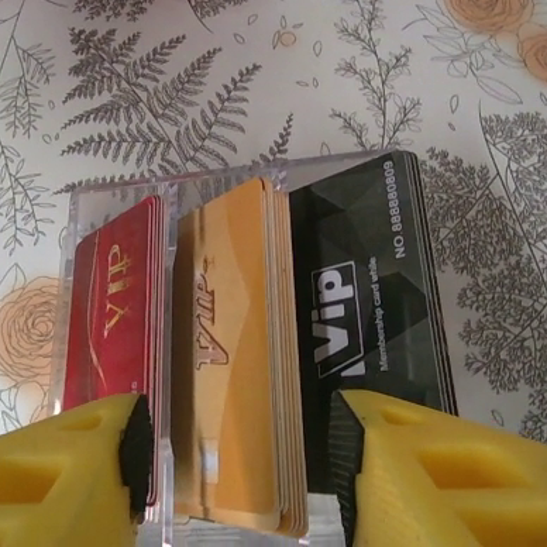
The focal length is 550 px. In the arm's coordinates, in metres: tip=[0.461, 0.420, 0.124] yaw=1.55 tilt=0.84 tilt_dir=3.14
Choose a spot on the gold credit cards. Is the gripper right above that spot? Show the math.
Gold credit cards: at (231, 350)
Where the gripper would land: (245, 426)
Error right in the picture ≈ -0.003 m
Error up in the picture ≈ 0.020 m
Picture right, in the arm's axes = (cos(yaw), sin(yaw)) = (cos(1.55), sin(1.55)) = (0.021, 1.000)
Picture up, in the arm's axes = (-sin(yaw), cos(yaw)) = (-1.000, 0.021)
Move = error right × picture right + error up × picture up = -0.003 × (0.021, 1.000) + 0.020 × (-1.000, 0.021) = (-0.020, -0.003) m
New position = tip + move = (0.461, 0.420) + (-0.020, -0.003) = (0.441, 0.417) m
Length of the move = √((-0.020)² + (-0.003)²) = 0.02022 m
Lined up (within 0.02 m)? 0.02022 ≥ 0.02, so no
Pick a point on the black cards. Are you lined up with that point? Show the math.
Black cards: at (372, 279)
Where the gripper would land: (245, 426)
Error right in the picture ≈ 0.034 m
Error up in the picture ≈ 0.035 m
Picture right, in the arm's axes = (cos(yaw), sin(yaw)) = (cos(1.55), sin(1.55)) = (0.021, 1.000)
Picture up, in the arm's axes = (-sin(yaw), cos(yaw)) = (-1.000, 0.021)
Move = error right × picture right + error up × picture up = 0.034 × (0.021, 1.000) + 0.035 × (-1.000, 0.021) = (-0.034, 0.035) m
New position = tip + move = (0.461, 0.420) + (-0.034, 0.035) = (0.427, 0.455) m
Length of the move = √((-0.034)² + 0.035²) = 0.049 m
Lined up (within 0.02 m)? 0.049 ≥ 0.02, so no
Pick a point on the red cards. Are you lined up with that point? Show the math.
Red cards: at (112, 309)
Where the gripper would land: (245, 426)
Error right in the picture ≈ -0.041 m
Error up in the picture ≈ 0.035 m
Picture right, in the arm's axes = (cos(yaw), sin(yaw)) = (cos(1.55), sin(1.55)) = (0.021, 1.000)
Picture up, in the arm's axes = (-sin(yaw), cos(yaw)) = (-1.000, 0.021)
Move = error right × picture right + error up × picture up = -0.041 × (0.021, 1.000) + 0.035 × (-1.000, 0.021) = (-0.036, -0.040) m
New position = tip + move = (0.461, 0.420) + (-0.036, -0.040) = (0.425, 0.380) m
Length of the move = √((-0.036)² + (-0.040)²) = 0.054 m
Lined up (within 0.02 m)? 0.054 ≥ 0.02, so no
